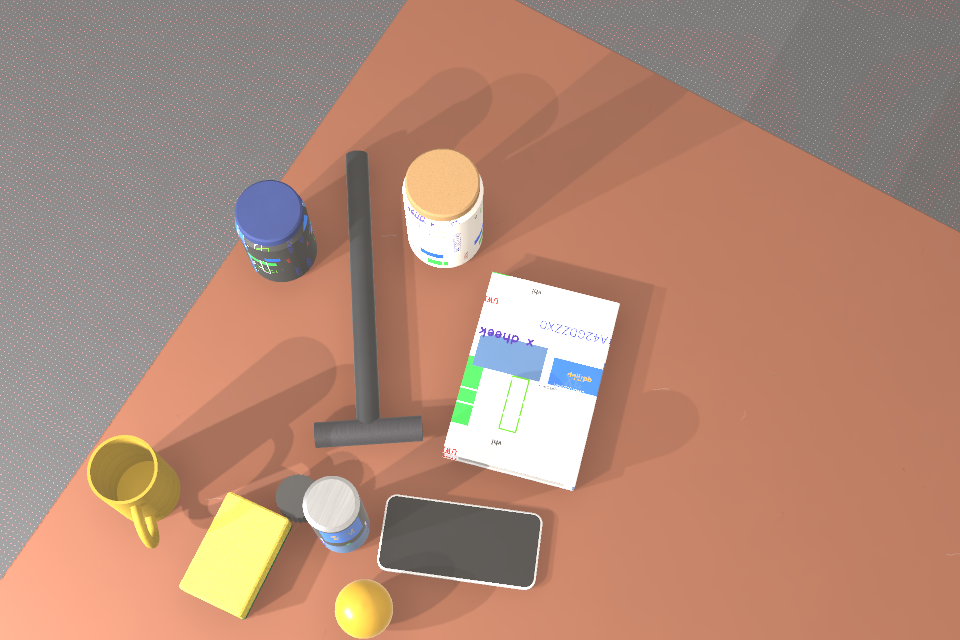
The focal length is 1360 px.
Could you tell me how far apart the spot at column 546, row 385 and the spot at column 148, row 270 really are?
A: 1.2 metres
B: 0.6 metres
A: 1.2 metres
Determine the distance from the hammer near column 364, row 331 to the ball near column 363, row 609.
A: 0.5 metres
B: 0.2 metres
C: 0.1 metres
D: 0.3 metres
D: 0.3 metres
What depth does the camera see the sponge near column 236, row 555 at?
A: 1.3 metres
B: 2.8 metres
A: 1.3 metres
